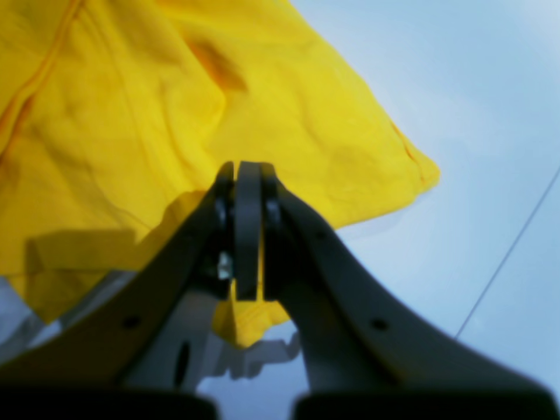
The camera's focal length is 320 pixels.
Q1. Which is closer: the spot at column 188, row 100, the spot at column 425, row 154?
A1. The spot at column 188, row 100

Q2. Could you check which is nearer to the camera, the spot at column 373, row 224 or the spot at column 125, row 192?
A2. The spot at column 125, row 192

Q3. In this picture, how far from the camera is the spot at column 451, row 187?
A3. 0.215 metres

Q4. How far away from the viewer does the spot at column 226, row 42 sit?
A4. 0.178 metres

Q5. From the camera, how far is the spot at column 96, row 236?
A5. 0.157 metres

